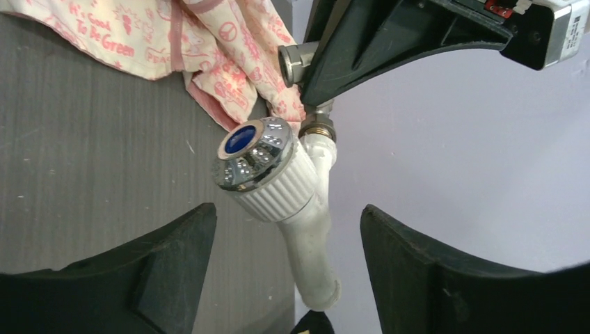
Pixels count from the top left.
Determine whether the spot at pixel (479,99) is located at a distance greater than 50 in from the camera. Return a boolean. False
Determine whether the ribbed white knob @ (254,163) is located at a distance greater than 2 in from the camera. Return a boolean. True
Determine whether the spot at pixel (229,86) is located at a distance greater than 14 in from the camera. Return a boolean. True
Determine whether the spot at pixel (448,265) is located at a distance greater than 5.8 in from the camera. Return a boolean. False
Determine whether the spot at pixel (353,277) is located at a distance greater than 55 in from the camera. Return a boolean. False
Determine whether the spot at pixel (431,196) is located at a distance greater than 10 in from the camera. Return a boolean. True
